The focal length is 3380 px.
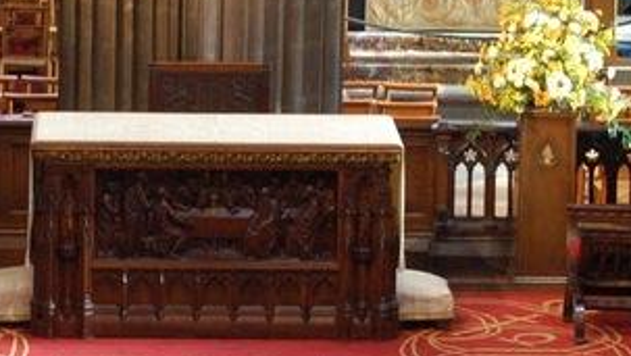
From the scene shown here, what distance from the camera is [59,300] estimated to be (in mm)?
16598

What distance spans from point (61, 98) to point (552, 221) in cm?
296

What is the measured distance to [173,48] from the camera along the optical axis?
750 inches

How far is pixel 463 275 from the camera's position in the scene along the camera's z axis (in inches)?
722

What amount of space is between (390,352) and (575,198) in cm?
231

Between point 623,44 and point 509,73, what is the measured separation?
1046 cm

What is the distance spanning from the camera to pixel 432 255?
725 inches

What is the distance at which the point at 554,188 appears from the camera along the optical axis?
18.2 metres

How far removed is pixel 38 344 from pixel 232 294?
986mm

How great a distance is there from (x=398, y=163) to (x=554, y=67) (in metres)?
1.82

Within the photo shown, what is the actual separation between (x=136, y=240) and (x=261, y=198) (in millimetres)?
649

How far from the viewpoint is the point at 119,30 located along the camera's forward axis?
19.1m

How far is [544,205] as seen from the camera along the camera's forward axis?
18.2 meters

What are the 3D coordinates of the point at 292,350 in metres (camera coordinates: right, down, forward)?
(-0.11, 0.84, 16.49)

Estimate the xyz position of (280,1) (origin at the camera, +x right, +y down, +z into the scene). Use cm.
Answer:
(-20, -100, 1908)

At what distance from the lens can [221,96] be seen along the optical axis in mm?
18113

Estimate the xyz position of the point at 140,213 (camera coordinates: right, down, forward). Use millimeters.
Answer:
(-857, 174, 16568)

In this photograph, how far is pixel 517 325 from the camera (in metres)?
17.3
